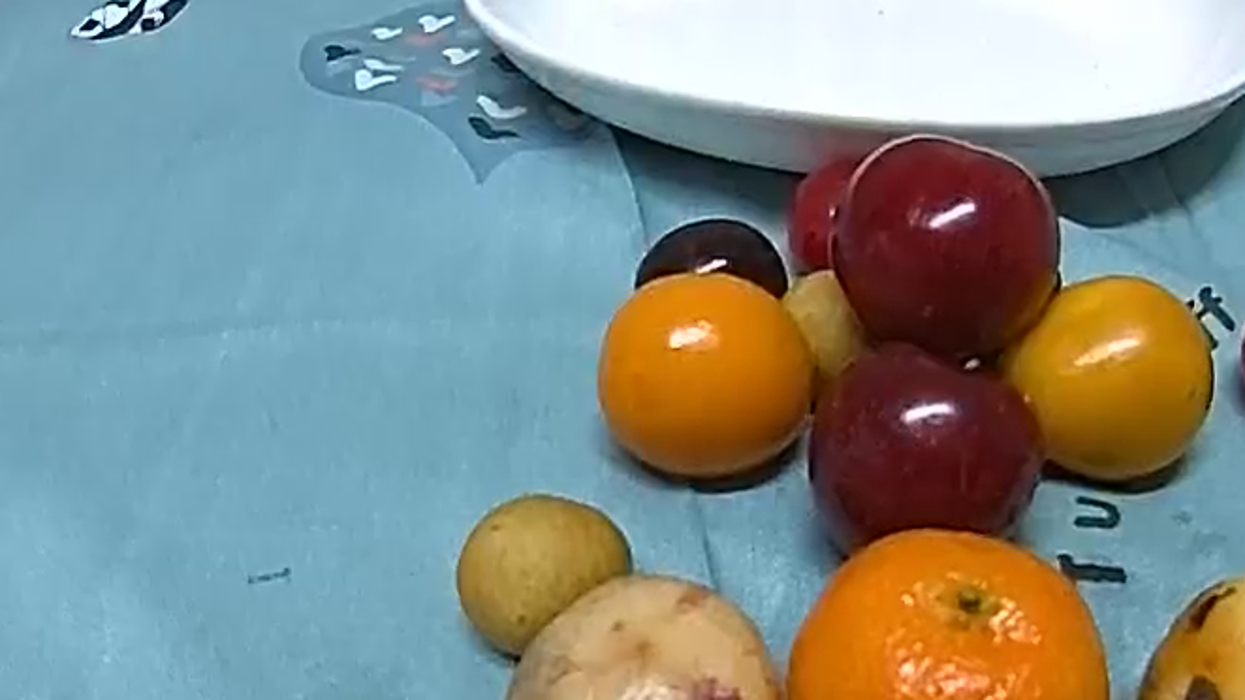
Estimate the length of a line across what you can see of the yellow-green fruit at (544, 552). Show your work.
Actual size ~ 2.7 cm
Endpoints: (465, 613), (598, 512)
Apparent size = sqrt((598 - 465)**2 + (613 - 512)**2) = 167 px
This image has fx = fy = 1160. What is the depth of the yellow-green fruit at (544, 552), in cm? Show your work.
Distance = focal length * actual size / apparent size = 1160 * 2.7 / 167 = 18.8 cm
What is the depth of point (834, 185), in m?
0.250
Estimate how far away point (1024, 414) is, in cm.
17.9
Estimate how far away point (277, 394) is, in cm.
24.4
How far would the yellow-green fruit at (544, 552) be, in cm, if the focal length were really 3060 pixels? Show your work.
Distance = focal length * actual size / apparent size = 3060 * 2.7 / 167 = 49.5 cm
